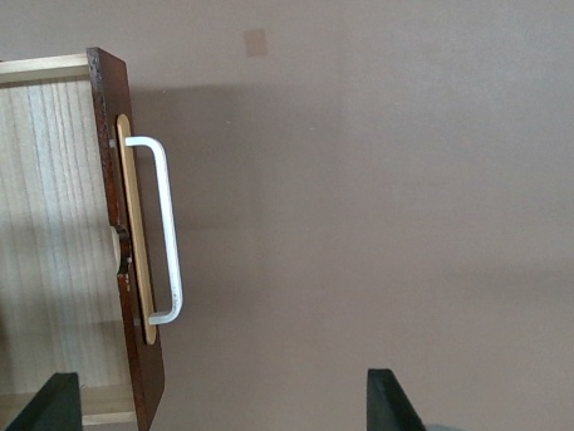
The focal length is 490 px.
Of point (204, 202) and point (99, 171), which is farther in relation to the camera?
point (204, 202)

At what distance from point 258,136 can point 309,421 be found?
0.36 metres

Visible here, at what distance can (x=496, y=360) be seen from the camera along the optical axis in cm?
60.9

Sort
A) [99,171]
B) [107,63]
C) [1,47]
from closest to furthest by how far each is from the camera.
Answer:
[107,63] < [99,171] < [1,47]

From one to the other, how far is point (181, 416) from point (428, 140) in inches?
17.90

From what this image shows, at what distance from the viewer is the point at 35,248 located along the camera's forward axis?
0.44 metres

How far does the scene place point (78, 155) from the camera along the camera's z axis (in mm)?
427

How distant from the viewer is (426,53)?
54.2cm

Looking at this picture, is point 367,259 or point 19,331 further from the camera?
point 367,259

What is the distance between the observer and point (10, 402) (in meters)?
0.44

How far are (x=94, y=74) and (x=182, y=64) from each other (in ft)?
0.62

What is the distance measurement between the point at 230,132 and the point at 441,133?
0.785 feet

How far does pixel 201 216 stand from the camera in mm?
572

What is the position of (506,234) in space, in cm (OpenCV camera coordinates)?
(25.3, 2.1, 58.0)

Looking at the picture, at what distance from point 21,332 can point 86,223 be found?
0.13m

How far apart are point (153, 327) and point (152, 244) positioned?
6.02 inches

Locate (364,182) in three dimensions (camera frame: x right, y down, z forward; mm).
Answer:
(89, -38, 568)

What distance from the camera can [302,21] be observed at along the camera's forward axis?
1.752 ft

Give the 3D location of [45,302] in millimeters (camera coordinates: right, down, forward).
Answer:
(-230, 82, 451)

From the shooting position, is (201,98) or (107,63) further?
(201,98)

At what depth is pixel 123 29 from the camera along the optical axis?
533mm

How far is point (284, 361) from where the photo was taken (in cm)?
60.6

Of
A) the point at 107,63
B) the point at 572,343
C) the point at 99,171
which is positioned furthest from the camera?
the point at 572,343
